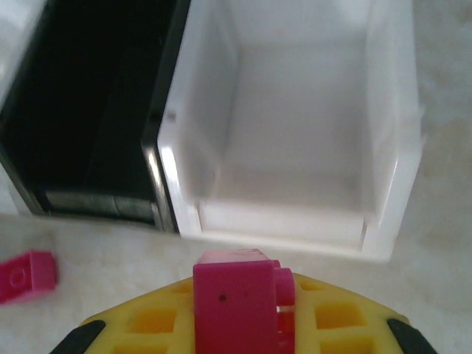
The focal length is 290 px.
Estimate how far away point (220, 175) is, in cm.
21.9
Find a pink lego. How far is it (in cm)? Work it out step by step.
Location: (28, 274)
Edge pixels: (24, 254), (29, 299)
Size in the image = √((29 − 24)² + (299 − 254)²) = 45 px
Real size ≈ 3.4 cm
Depth = focal length × real size / size in the image = 290 × 3.4 / 45 = 21.9 cm
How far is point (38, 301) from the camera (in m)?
0.227
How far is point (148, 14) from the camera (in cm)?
23.0
